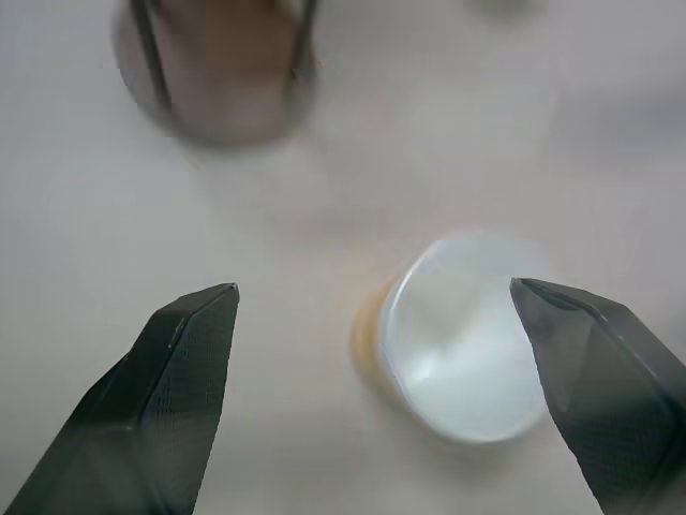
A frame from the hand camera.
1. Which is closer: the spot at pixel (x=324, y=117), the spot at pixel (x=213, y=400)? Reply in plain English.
Of the spot at pixel (x=324, y=117) and the spot at pixel (x=213, y=400), the one in front from the camera's view is the spot at pixel (x=213, y=400).
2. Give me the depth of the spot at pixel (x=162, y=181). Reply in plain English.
The range from the camera to the spot at pixel (x=162, y=181) is 219 mm.
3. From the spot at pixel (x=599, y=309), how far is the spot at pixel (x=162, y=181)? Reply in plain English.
As the crow flies, the spot at pixel (x=599, y=309) to the spot at pixel (x=162, y=181) is 205 mm.
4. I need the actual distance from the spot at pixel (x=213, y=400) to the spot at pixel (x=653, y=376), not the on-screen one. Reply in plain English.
The segment joining the spot at pixel (x=213, y=400) and the spot at pixel (x=653, y=376) has a length of 74 mm.
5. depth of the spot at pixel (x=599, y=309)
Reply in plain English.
Relative to the camera, the spot at pixel (x=599, y=309) sits at a depth of 74 mm.
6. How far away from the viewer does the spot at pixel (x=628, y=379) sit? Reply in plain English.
The distance between the lens and the spot at pixel (x=628, y=379) is 65 mm.
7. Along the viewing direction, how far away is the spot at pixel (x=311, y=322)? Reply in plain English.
Looking through the camera, the spot at pixel (x=311, y=322) is about 222 mm away.
